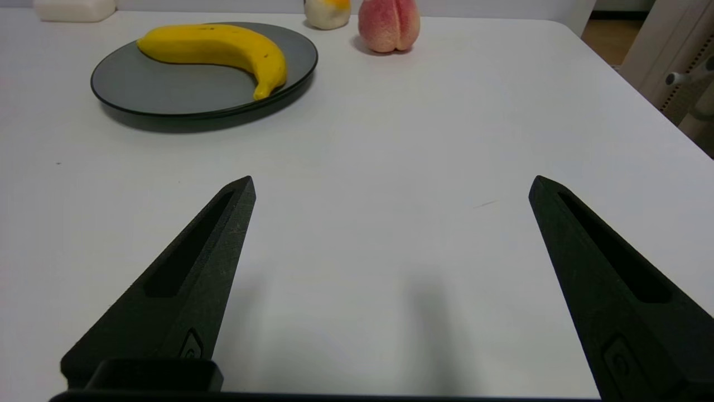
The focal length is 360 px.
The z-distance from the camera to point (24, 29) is 54 cm.
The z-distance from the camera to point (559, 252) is 11 cm.
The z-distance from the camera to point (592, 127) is 35 cm.
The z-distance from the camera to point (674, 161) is 31 cm.
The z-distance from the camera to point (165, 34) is 39 cm.
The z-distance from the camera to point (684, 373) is 7 cm.
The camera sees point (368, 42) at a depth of 46 cm.
